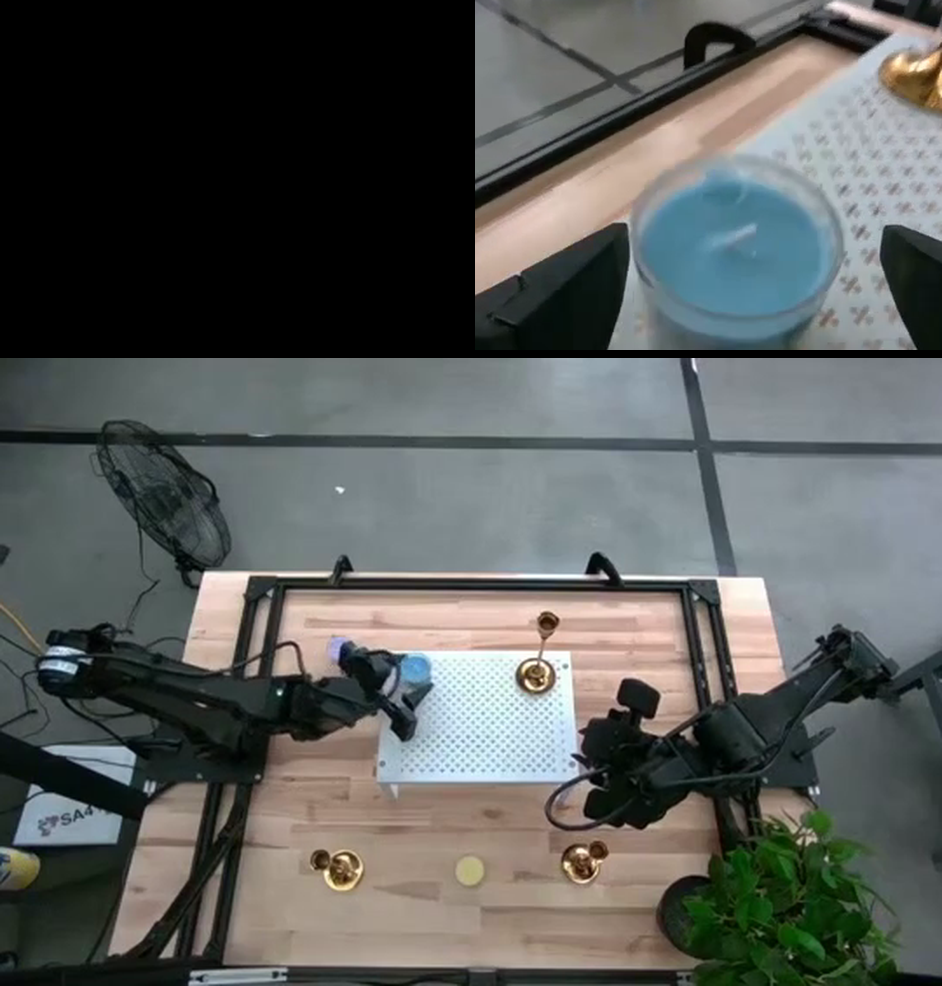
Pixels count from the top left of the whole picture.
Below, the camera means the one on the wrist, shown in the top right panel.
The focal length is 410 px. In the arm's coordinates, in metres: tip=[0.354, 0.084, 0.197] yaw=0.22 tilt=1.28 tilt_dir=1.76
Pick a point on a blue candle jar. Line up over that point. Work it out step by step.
Blue candle jar: pixel (735, 257)
Spot straight below the gripper: (756, 249)
Gap right in the picture ≈ -0.007 m
Gap up in the picture ≈ -0.008 m
Picture right, in the arm's axes = (cos(yaw), sin(yaw)) = (cos(0.22), sin(0.22)) = (0.976, 0.218)
Picture up, in the arm's axes = (-sin(yaw), cos(yaw)) = (-0.218, 0.976)
Move = gap right × picture right + gap up × picture up = -0.007 × (0.976, 0.218) + (-0.008) × (-0.218, 0.976) = (-0.005, -0.009) m
New position = tip + move = (0.354, 0.084) + (-0.005, -0.009) = (0.349, 0.075) m
Length of the move = √((-0.005)² + (-0.009)²) = 0.010 m
Lined up to begin with (within 0.02 m)? 0.010 < 0.02, so yes
